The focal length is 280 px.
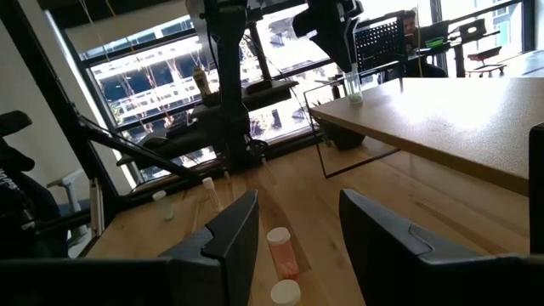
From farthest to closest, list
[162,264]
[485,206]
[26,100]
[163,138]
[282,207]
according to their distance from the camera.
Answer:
[26,100] → [163,138] → [282,207] → [485,206] → [162,264]

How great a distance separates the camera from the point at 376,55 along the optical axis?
2419 millimetres

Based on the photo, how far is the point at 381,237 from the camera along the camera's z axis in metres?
0.073

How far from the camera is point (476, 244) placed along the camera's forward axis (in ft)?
1.021

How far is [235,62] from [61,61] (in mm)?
3303

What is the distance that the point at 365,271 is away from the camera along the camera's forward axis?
0.271 feet

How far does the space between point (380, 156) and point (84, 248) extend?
656 millimetres

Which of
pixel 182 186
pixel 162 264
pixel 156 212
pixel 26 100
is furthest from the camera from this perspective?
pixel 26 100

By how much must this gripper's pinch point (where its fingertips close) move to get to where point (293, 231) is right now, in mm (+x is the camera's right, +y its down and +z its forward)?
(14, 102, 320)

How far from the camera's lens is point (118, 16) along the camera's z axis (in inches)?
121.03

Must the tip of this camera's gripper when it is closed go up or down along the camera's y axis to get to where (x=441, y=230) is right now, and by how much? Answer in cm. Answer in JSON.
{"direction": "down", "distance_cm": 7.8}

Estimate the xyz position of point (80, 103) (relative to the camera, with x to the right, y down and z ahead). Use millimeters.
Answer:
(-2226, -573, 3075)

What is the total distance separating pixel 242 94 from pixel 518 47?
4255 millimetres

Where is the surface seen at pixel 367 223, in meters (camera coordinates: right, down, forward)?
(0.026, 0.020, 0.080)

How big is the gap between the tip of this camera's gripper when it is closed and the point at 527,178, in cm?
13.9

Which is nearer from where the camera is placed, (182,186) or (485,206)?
(485,206)

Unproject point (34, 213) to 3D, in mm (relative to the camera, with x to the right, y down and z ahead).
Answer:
(-669, 164, 749)

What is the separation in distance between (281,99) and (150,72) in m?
2.747

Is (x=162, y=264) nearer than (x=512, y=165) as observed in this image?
Yes

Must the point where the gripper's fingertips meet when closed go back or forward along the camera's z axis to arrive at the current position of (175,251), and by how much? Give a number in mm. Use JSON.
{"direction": "back", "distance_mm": 48}

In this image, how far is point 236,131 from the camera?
0.735 metres

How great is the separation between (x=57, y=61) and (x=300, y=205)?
11.769ft

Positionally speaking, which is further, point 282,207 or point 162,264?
point 282,207

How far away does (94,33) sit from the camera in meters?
3.080

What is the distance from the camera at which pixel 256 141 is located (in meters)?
0.801

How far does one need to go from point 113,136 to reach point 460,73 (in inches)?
138.13

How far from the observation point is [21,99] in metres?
2.885
